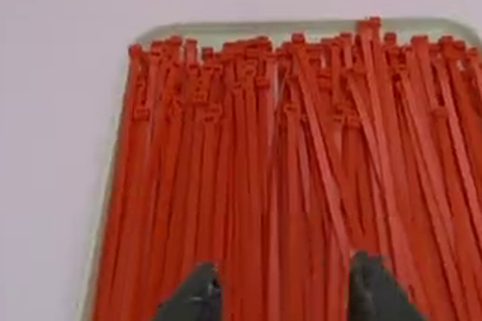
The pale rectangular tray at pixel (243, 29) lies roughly 372 mm from the fingertips.
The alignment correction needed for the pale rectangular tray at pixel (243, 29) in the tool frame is 32 mm to the left and 99 mm down.
